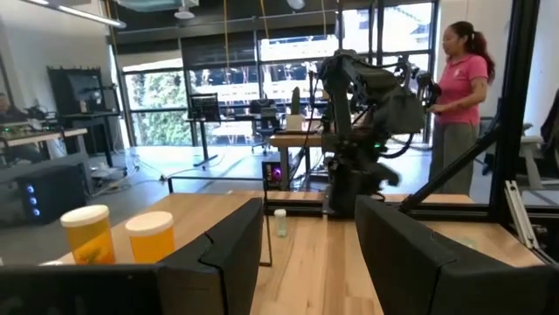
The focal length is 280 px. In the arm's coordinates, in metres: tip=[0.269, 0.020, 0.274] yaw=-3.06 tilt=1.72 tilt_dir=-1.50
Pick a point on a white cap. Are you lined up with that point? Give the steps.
White cap: at (150, 223)
Going straight down, the gripper lands: below the image
Error right in the image ~ -0.145 m
Error up in the image ~ 0.162 m
Image right, in the arm's axes = (cos(yaw), sin(yaw)) = (cos(-3.06), sin(-3.06)) = (-0.997, -0.082)
Image up, in the arm's axes = (-sin(yaw), cos(yaw)) = (0.082, -0.997)
Move = error right * image right + error up * image up = -0.145 * (-0.997, -0.082) + 0.162 * (0.082, -0.997) = (0.158, -0.150) m
Target = tip + move = (0.269, 0.020) + (0.158, -0.150) = (0.427, -0.130) m
Length of the move = sqrt(0.158**2 + (-0.150)**2) = 0.218 m
Lined up (within 0.02 m)? 0.218 >= 0.02, so no
